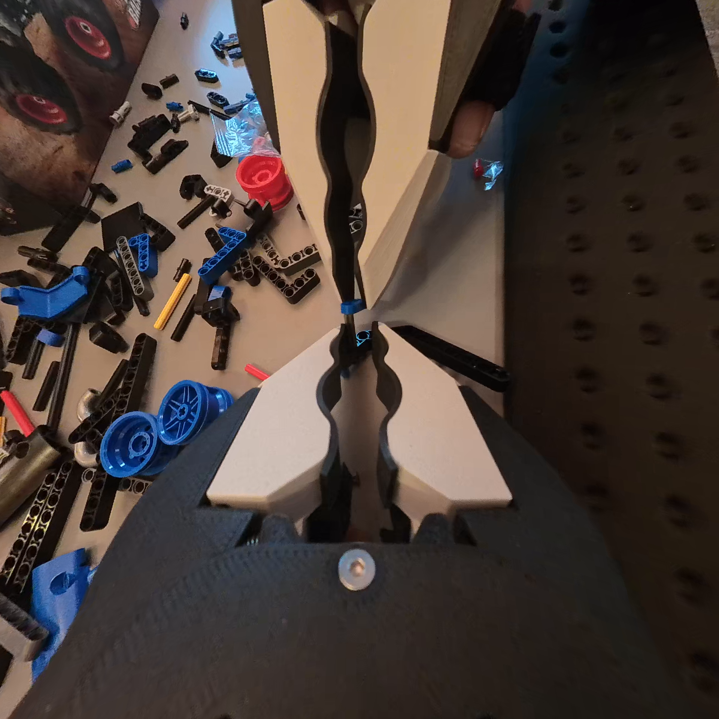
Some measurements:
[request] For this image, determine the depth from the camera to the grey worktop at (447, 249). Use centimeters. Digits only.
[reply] 17
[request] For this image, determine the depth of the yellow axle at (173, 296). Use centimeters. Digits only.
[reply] 19
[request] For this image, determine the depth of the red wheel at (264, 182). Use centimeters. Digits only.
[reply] 18
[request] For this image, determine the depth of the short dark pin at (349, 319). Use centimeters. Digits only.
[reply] 14
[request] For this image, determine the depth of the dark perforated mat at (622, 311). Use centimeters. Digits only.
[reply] 12
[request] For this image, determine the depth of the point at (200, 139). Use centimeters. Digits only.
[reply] 24
